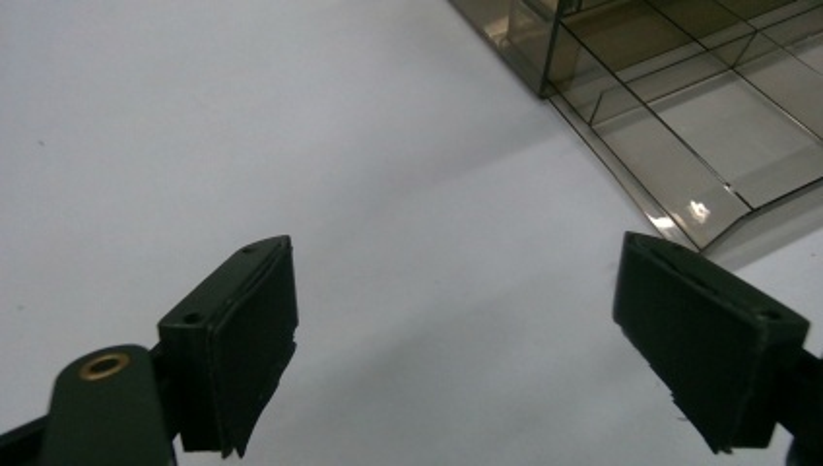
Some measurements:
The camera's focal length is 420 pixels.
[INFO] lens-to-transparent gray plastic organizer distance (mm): 172
